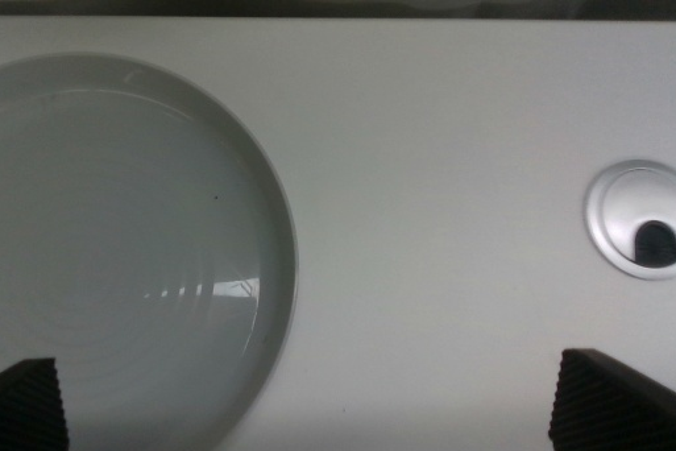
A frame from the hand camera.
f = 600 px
the grey bowl at (66, 251) offset left or right of the fingertips (cm; count right as positive) ... -10
forward distance from fingertips along the gripper's pointing direction to the grey bowl at (66, 251) (cm) ... 14
